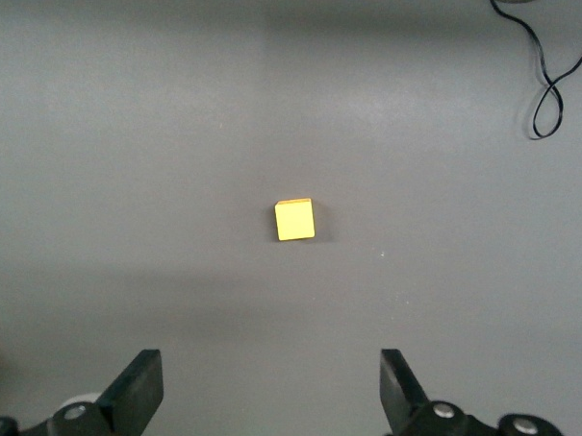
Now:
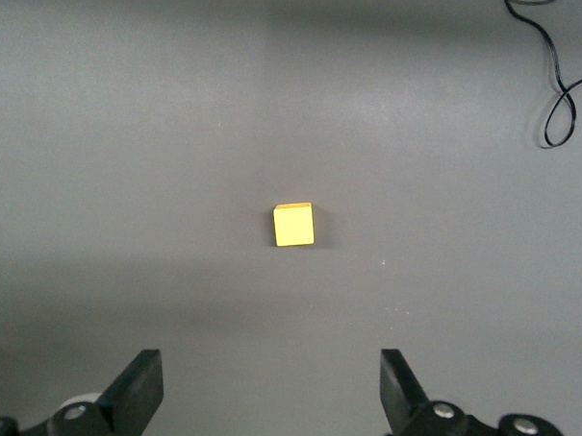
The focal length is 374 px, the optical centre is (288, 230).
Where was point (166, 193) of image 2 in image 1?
[172, 193]
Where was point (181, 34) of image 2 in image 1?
[182, 41]
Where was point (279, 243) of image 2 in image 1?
[281, 238]
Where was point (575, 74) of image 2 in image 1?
[561, 67]
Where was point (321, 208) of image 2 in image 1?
[321, 203]
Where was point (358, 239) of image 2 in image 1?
[357, 232]
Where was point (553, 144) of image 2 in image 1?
[542, 135]
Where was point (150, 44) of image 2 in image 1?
[153, 52]
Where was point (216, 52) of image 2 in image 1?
[217, 57]
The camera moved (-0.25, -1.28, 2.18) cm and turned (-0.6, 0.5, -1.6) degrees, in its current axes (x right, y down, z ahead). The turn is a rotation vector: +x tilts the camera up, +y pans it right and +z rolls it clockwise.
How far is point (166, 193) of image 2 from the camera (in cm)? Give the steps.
Match in image 1: (172, 193)
Lens distortion: small
Corrected for the turn = (172, 193) rotated by (0.6, -0.5, 1.6) degrees = (169, 186)
Disparity in y = 186 − 193 = -7 px, too small to triangulate
Depth ≈ 54.6 cm
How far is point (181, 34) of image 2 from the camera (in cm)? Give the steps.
Match in image 1: (182, 41)
Lens distortion: small
Corrected for the turn = (182, 41) rotated by (0.6, -0.5, 1.6) degrees = (183, 33)
Disparity in x = 183 − 181 = 2 px, too small to triangulate
Depth ≈ 50.4 cm
